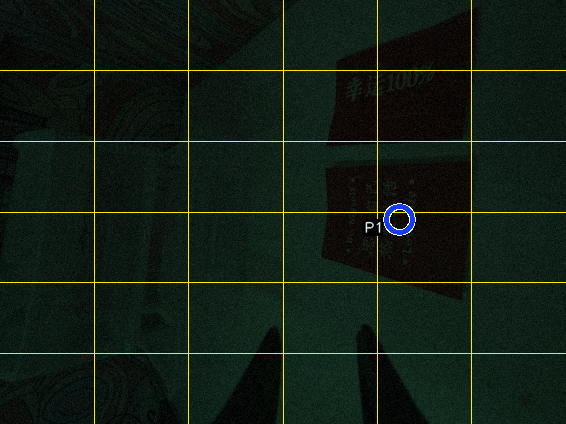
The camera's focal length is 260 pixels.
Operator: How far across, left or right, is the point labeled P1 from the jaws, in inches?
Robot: 2.7 inches right.
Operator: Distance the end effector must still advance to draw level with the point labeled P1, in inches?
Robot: ~5.2 inches.
